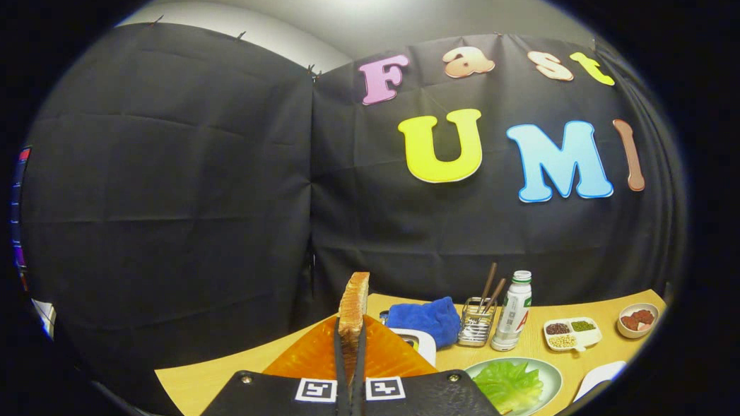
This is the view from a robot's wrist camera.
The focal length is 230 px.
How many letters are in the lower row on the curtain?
There are three letters in the lower row.
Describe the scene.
A gripper with orange fingers holds what looks like a slice of bread over a wooden table. Food, dishes, a bottle and a blue cloth are set out on the table. Black curtains with colorful letters hang behind it.
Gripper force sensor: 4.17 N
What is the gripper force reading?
4.17 N
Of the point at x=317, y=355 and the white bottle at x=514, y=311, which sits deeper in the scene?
white bottle
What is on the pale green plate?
Green leaves that look like lettuce are on the plate.
